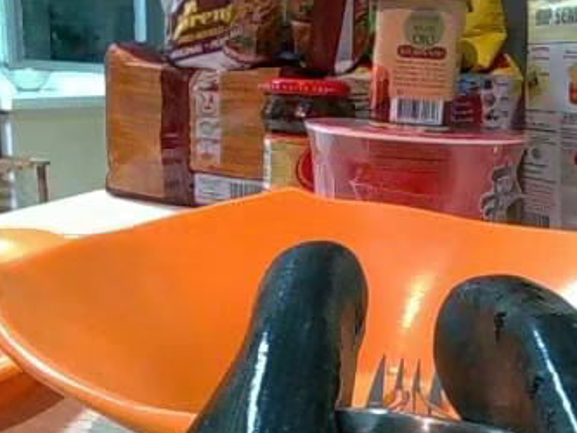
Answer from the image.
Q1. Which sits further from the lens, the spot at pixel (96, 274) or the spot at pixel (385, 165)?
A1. the spot at pixel (385, 165)

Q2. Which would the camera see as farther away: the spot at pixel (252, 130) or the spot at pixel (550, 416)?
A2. the spot at pixel (252, 130)

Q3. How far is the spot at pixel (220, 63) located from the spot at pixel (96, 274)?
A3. about 357 millimeters

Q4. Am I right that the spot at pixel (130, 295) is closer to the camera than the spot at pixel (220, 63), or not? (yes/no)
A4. yes

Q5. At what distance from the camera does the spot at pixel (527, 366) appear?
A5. about 72 millimeters

